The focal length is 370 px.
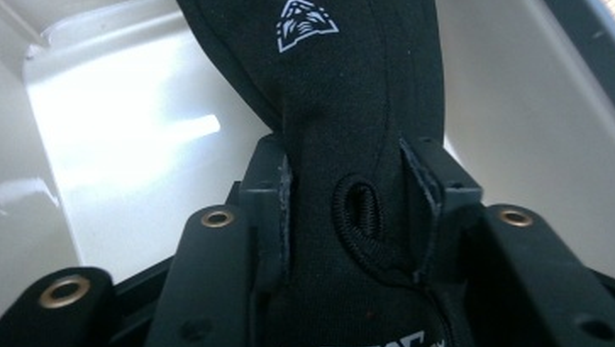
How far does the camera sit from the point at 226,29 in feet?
0.335

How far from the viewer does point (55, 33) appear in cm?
17.8

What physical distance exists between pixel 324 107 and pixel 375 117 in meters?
0.013

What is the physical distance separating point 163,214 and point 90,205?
0.031 meters

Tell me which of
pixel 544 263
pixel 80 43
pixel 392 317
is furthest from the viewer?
pixel 80 43

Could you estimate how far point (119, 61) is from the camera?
7.03 inches

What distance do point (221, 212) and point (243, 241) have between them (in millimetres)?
11

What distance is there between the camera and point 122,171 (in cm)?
16.5

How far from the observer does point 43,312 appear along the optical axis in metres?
0.055

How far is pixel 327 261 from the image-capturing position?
86 millimetres

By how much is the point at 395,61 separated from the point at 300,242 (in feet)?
0.188

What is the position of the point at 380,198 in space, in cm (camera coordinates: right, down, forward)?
(1.8, 0.6, 9.0)

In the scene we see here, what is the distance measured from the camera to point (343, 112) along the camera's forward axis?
3.69 inches

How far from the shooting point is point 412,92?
105 millimetres

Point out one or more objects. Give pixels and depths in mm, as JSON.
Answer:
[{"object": "glove", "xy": [341, 122], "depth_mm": 93}]

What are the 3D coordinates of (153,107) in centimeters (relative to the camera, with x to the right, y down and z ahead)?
(-7.2, -3.1, 17.4)

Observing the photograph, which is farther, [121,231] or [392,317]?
[121,231]

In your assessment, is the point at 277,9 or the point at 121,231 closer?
the point at 277,9
